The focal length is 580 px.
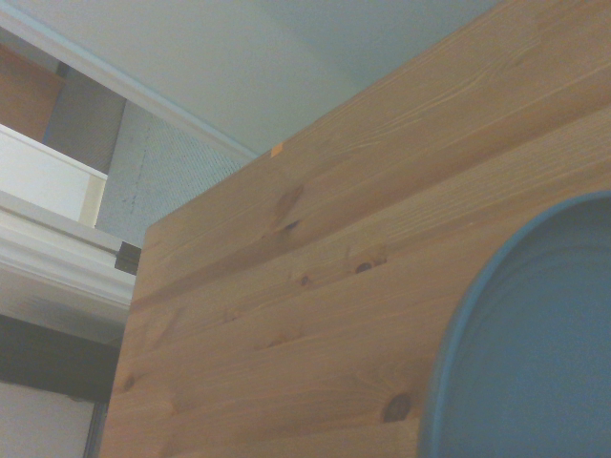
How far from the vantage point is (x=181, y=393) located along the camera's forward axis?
0.675m

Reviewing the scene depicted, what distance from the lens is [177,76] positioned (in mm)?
1054

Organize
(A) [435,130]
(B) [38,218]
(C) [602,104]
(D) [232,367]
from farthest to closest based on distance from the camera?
1. (B) [38,218]
2. (D) [232,367]
3. (A) [435,130]
4. (C) [602,104]

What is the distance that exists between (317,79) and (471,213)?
640 millimetres

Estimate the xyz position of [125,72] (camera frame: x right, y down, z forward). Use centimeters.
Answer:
(-32.4, -28.1, 105.0)

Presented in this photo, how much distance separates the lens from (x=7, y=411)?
210.0 cm

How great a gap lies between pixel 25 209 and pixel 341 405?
1.783 m

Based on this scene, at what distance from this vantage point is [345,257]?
55.9 centimetres

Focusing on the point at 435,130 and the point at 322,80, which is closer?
the point at 435,130

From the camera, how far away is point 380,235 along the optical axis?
1.754 feet

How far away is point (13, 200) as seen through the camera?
6.438ft

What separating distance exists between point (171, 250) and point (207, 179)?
176.3 cm

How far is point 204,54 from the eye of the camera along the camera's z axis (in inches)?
39.80

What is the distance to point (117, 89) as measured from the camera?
1.069m

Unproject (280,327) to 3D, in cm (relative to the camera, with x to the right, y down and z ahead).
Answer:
(-2.6, 10.1, 59.0)

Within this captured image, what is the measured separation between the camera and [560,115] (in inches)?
17.40

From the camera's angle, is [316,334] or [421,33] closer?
[316,334]

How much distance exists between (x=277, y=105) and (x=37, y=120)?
4.242 m

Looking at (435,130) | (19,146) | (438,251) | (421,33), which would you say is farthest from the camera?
(19,146)

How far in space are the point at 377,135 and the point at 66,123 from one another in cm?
463.4

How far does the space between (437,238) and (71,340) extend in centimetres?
198.3

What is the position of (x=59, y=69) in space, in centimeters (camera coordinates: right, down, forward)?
(-217.8, -141.6, 517.7)
